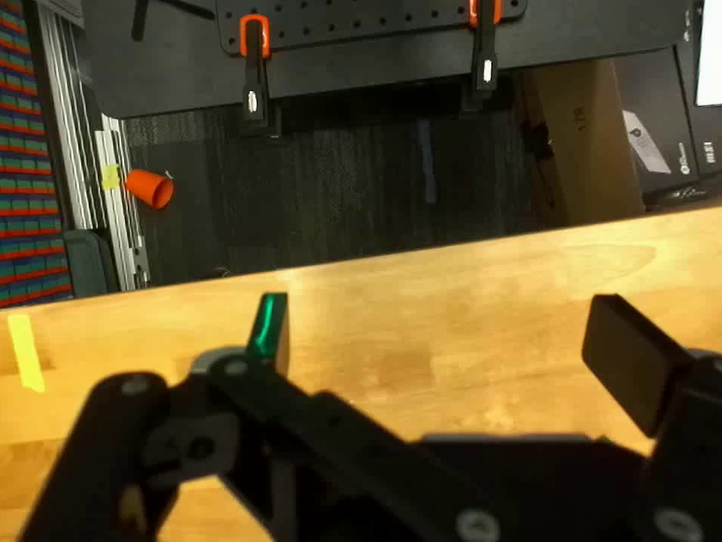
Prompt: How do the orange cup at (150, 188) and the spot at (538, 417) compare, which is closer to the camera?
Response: The spot at (538, 417) is the nearer one.

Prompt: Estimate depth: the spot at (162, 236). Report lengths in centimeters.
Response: Close to 137.0 cm.

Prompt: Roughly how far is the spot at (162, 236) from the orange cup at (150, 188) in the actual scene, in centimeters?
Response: Approximately 16.4 cm.

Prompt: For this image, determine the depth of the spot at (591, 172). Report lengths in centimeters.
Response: Maybe 100.0 cm.

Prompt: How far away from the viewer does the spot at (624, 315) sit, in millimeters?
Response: I'd estimate 144 mm.

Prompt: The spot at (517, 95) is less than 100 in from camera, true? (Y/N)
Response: Y

